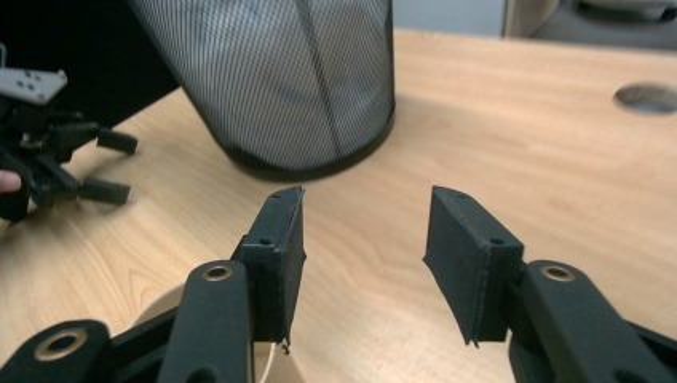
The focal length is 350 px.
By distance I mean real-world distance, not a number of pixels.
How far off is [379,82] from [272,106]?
0.315ft

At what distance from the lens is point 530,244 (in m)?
0.228

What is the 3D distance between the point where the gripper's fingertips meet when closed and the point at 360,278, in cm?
13.6

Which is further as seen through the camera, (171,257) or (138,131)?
(138,131)

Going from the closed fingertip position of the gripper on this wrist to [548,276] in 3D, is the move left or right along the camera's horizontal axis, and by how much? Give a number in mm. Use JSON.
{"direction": "right", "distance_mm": 32}

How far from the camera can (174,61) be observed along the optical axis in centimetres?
25.9

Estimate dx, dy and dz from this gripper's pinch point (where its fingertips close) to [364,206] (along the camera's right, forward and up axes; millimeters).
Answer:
(14, 171, -3)

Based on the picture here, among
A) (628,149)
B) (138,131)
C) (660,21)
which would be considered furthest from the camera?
(660,21)

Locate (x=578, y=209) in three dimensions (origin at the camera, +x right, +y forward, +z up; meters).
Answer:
(0.167, 0.238, -0.012)

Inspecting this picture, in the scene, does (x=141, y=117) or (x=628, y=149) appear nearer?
(x=628, y=149)

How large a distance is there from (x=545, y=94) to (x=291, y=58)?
251 millimetres

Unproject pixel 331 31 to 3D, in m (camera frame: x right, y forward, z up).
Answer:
(-0.004, 0.236, 0.110)

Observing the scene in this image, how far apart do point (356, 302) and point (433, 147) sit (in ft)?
0.528

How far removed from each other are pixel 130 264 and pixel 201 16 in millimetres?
211

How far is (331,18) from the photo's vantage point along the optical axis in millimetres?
230

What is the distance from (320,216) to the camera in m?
0.286

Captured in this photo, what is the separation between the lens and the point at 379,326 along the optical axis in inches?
8.36

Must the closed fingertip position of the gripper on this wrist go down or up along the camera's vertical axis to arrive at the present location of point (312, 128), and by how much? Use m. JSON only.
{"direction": "up", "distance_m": 0.060}

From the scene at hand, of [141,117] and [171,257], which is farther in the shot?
[141,117]

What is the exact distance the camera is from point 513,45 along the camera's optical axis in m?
0.409

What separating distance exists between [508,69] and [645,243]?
9.20 inches

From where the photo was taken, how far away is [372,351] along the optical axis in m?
0.203

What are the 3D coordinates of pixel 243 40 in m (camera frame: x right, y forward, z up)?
(-0.061, 0.226, 0.099)

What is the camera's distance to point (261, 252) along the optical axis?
0.073 meters

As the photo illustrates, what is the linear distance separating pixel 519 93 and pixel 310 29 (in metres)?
0.230

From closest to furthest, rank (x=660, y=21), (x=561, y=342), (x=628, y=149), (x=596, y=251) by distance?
(x=561, y=342), (x=596, y=251), (x=628, y=149), (x=660, y=21)

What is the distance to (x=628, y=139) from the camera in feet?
0.891
